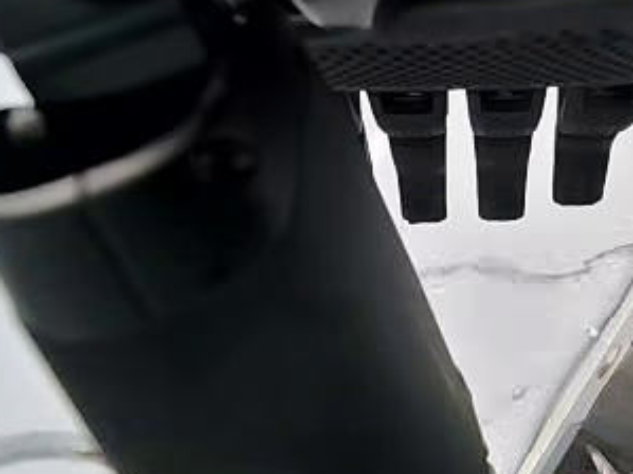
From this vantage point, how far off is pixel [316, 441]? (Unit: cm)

about 6.2 centimetres

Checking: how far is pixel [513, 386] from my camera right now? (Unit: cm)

about 55.1 centimetres

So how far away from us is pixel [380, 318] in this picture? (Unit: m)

about 0.063 metres

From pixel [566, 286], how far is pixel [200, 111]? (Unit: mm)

about 546 millimetres

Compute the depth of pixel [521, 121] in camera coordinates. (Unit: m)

about 0.135 metres

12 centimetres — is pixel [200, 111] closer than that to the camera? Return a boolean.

true

